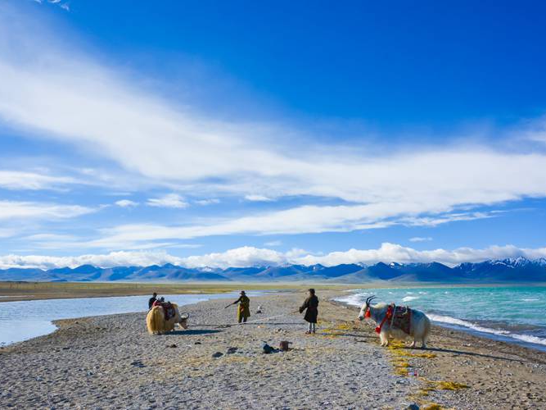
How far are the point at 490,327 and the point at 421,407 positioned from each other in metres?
23.6

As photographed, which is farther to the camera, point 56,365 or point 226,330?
point 226,330

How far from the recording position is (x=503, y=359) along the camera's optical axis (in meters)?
15.3

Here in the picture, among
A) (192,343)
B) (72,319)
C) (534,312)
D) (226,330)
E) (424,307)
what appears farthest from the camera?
(424,307)

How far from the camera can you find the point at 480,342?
2057cm

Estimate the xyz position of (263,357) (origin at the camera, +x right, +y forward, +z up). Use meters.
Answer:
(-0.28, 13.51, -4.67)

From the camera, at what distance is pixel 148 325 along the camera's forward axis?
20.2 m

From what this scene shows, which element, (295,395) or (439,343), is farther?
(439,343)

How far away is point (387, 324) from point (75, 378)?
418 inches

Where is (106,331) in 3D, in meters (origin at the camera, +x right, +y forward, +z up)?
(-8.46, 22.22, -6.42)

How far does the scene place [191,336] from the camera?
62.5ft

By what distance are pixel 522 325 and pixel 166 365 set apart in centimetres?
2588

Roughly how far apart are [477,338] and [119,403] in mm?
19248

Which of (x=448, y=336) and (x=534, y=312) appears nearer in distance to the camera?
(x=448, y=336)

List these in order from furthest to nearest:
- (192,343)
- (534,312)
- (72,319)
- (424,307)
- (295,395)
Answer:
(424,307) > (534,312) > (72,319) > (192,343) > (295,395)

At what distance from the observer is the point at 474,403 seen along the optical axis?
9.01 meters

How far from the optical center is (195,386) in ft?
33.0

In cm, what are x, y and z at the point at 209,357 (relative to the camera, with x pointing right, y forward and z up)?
(-195, 1362, -471)

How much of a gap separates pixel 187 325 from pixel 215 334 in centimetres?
249

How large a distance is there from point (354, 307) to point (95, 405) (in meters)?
40.9

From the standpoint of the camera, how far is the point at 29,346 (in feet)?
56.8

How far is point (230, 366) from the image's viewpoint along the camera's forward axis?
12212mm

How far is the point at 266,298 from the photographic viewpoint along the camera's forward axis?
64422 millimetres
